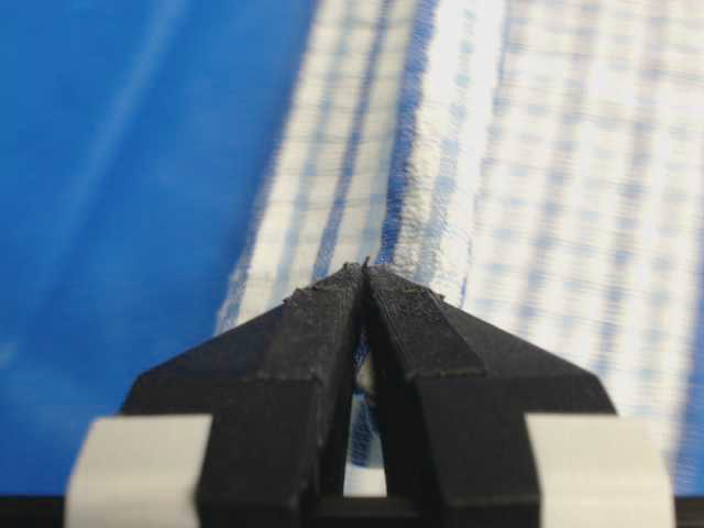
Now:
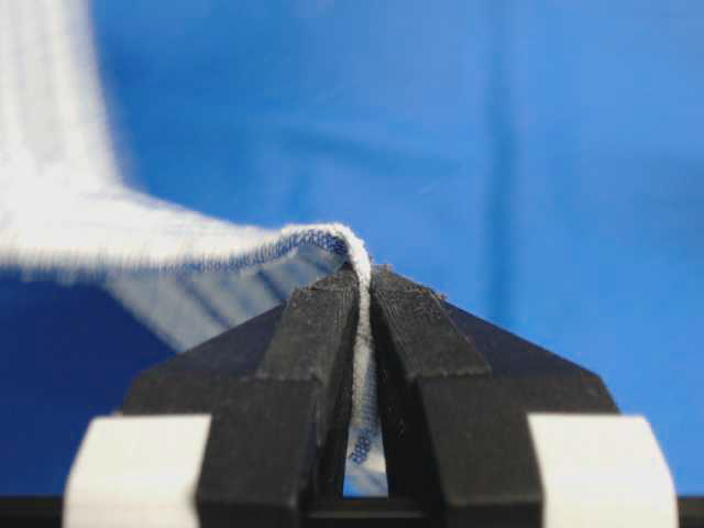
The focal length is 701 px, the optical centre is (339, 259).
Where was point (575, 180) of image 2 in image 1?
out of view
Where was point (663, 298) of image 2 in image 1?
out of view
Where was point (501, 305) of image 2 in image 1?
out of view
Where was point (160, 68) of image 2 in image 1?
out of view
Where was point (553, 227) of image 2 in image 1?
out of view
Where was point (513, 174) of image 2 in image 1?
out of view
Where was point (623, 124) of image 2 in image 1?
out of view
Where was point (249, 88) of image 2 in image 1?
out of view
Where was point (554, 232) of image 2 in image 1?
out of view
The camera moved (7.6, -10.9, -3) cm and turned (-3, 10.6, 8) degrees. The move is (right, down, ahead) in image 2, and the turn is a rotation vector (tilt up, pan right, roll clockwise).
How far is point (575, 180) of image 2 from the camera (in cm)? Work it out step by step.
Match in image 1: out of view, so can't triangulate
Depth ~ 34.4 cm
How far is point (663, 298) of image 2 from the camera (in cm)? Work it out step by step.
Match in image 1: out of view, so can't triangulate
Depth ~ 32.8 cm
